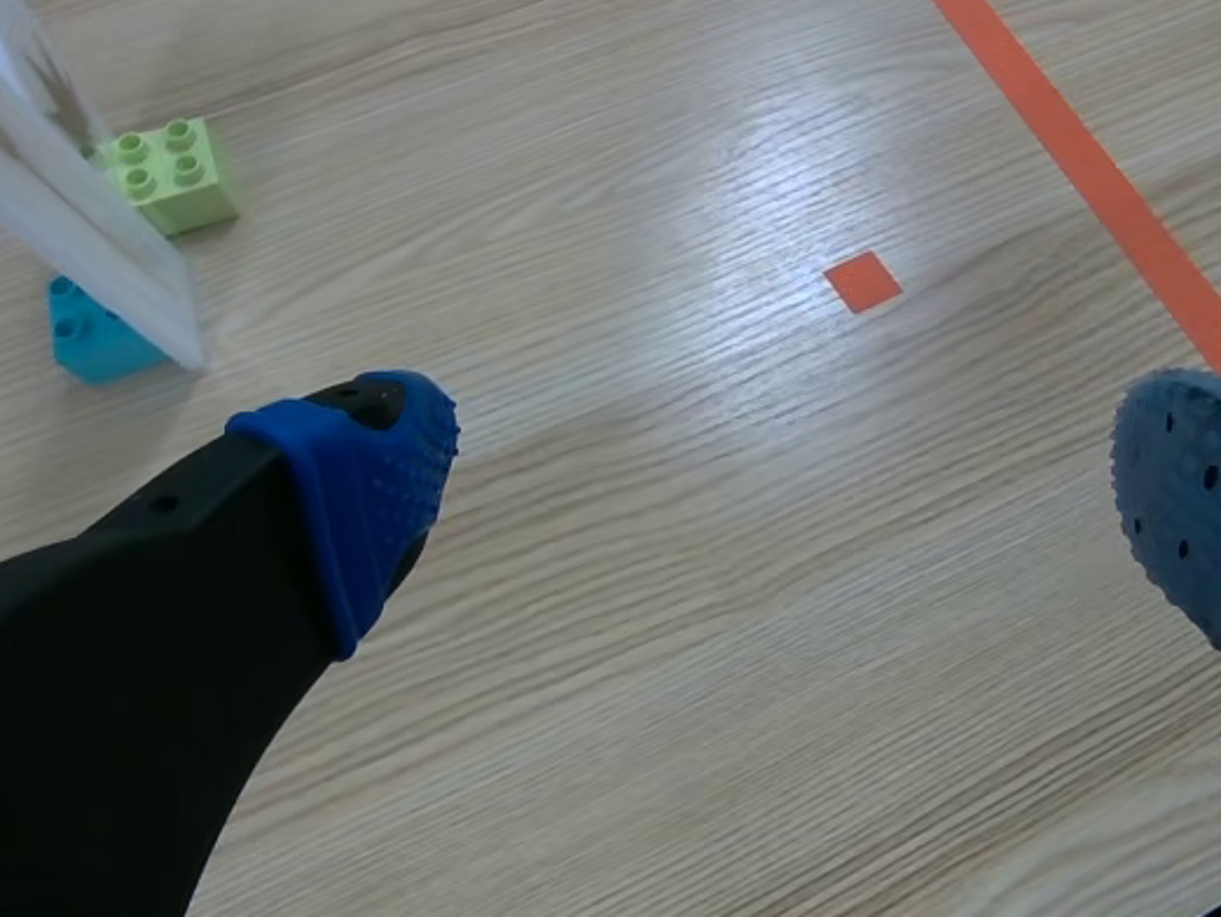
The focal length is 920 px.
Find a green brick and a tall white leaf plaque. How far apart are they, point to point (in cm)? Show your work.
Green brick: pixel (174, 176), depth ≈ 31.3 cm
Tall white leaf plaque: pixel (61, 204), depth ≈ 24.9 cm
Offset across the image ≈ 2.2 cm
Depth offset = 31.3 - 24.9 = 6.4 cm
Straight-line distance = √(offset across the image² + depth offset²) = √(2.2² + 6.4²) = 6.8 cm
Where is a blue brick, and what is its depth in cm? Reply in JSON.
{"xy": [104, 328], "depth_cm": 28.9}
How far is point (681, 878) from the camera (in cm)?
24.7
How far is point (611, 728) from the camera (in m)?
0.262
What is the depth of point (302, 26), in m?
0.366
